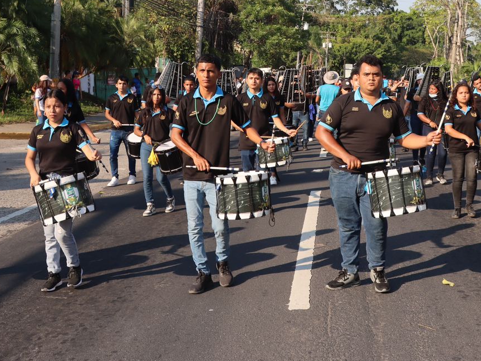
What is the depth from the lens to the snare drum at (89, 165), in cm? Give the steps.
Edge pixels: (75, 157), (98, 173)
Physical size across the line of sight ~ 26.8 cm
Apparent size = sqrt((98 - 75)**2 + (173 - 157)**2) = 28 px
Focal length ~ 680 px
Distance = focal length * physical size / apparent size = 680 * 26.8 / 28 = 650.9 cm
